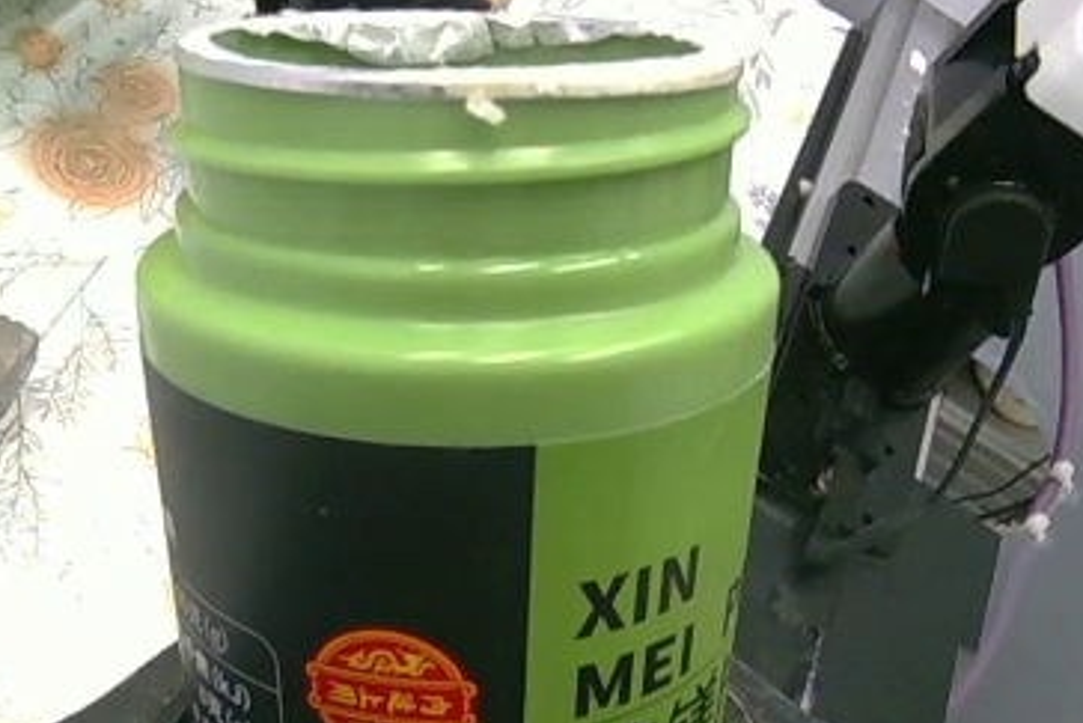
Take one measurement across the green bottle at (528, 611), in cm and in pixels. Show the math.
Physical size ≈ 4.3 cm
Edges: (180, 611), (733, 611)
Apparent size = 733 − 180 = 553 px
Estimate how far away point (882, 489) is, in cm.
46.1
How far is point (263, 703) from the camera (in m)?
0.09
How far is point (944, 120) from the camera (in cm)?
39.7
